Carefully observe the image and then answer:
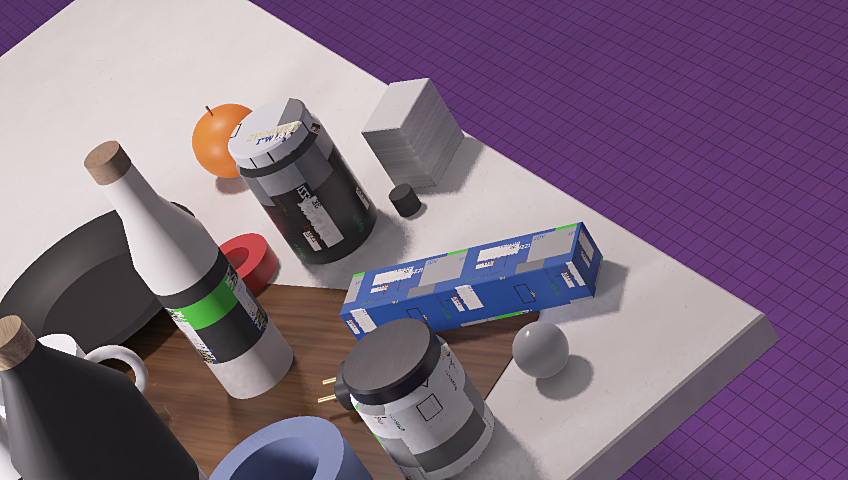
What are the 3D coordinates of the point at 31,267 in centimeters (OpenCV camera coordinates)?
(-35.3, 2.5, 194.1)

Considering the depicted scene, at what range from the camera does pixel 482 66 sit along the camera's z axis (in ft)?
11.105

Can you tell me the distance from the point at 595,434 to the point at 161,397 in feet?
1.405

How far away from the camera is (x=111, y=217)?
1942mm

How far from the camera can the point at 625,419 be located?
1.444 meters

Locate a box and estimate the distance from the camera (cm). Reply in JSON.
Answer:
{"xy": [478, 282], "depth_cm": 156.9}

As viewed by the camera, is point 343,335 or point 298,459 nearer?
point 298,459

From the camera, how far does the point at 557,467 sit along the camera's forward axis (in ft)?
4.726

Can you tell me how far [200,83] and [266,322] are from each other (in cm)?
50.6

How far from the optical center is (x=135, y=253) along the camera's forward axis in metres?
1.597

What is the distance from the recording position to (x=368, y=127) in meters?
1.752

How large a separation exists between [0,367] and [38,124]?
0.965 metres

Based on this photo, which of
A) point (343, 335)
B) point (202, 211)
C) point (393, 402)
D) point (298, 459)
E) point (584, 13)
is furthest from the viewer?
point (584, 13)

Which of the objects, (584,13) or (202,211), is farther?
(584,13)

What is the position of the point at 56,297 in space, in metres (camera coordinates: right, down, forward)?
(-0.326, 0.051, 1.915)

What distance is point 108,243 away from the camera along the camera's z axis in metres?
1.931

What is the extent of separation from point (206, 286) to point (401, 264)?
0.486 feet

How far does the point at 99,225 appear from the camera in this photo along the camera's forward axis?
6.379ft
